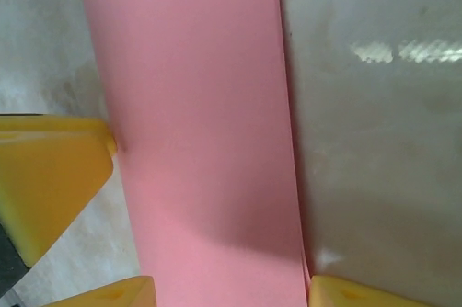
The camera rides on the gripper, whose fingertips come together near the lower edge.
**quick check: the pink paper at (182, 9) left or right of the tool tip**
Left.

**How far away from the viewer does the pink paper at (182, 9) sit?**
4.0 in.

**Say whether I should move up or down, in my camera's view, to point at the pink paper at (182, 9).**
Up.

